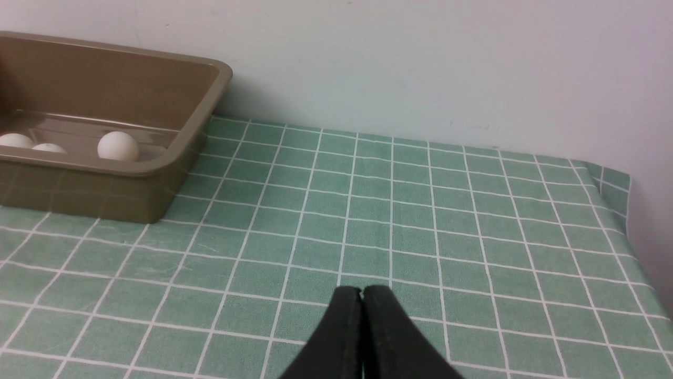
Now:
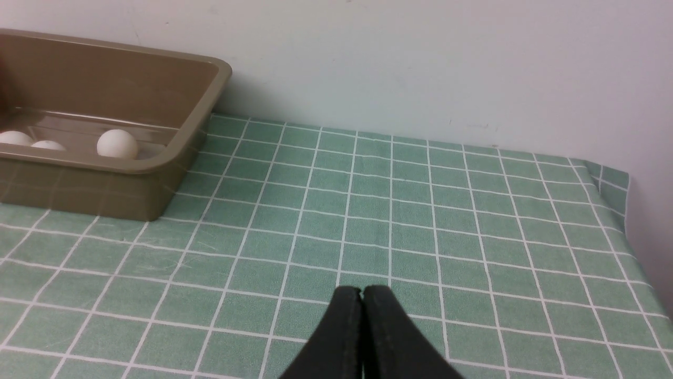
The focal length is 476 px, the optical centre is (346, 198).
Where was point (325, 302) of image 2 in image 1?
[325, 304]
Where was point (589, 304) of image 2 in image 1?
[590, 306]
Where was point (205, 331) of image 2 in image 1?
[205, 334]
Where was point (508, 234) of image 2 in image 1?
[509, 236]
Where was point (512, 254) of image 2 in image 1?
[513, 256]
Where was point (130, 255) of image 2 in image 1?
[131, 257]
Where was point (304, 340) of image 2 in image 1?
[304, 342]
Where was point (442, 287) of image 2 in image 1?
[443, 289]
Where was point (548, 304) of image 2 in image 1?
[549, 306]
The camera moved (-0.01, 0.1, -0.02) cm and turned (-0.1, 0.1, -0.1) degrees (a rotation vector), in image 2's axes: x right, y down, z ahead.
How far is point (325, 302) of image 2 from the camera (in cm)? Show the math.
Same point in image 1: (325, 304)
Lens distortion: small
Without the rotation = (325, 304) rotated by (0.1, -0.1, 0.1) degrees = (324, 303)
Shift in x = 324 - 325 = -1 px, too small to triangulate
Depth by eye ≈ 42.3 cm
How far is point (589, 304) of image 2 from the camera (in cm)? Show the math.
Same point in image 1: (590, 306)
Lens distortion: small
Without the rotation = (590, 306) rotated by (0.1, -0.1, 0.1) degrees = (589, 305)
Shift in y = 305 - 304 = 1 px, too small to triangulate
Depth by eye ≈ 45.6 cm
